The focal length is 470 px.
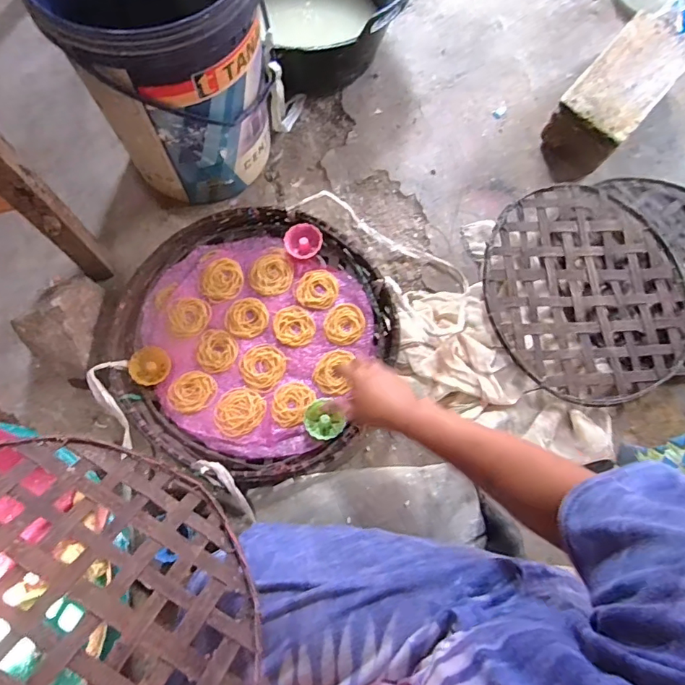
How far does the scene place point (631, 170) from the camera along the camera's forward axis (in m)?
1.047

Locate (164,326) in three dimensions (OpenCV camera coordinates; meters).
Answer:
(-0.296, -0.027, 0.784)

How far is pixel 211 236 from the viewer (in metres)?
0.831

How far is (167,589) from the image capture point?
445 millimetres

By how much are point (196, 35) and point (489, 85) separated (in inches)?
27.60

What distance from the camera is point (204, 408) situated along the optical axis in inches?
29.14

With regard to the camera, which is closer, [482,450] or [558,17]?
[482,450]

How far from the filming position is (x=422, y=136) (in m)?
0.998

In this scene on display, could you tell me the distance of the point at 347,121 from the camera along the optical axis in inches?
40.08

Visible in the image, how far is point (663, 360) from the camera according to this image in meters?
0.863

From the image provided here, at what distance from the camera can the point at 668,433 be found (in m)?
0.847

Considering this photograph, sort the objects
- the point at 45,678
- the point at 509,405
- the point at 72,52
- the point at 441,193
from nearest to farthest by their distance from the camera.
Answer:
the point at 45,678
the point at 72,52
the point at 509,405
the point at 441,193

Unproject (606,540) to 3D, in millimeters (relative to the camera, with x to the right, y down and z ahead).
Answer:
(165, 124, 298)

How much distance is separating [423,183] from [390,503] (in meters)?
0.631

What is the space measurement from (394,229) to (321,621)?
696 mm

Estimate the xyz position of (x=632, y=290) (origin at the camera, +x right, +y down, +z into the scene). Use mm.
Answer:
(546, -99, 900)

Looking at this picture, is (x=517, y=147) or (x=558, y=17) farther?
(x=558, y=17)

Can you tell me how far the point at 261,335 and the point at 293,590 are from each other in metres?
0.401

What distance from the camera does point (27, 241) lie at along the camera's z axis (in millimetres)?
895

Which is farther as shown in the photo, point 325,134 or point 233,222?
point 325,134

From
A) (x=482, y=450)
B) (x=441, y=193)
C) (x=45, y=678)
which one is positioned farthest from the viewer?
(x=441, y=193)

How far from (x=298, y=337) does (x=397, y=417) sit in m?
0.279

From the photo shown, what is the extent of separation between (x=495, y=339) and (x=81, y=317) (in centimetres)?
67.5
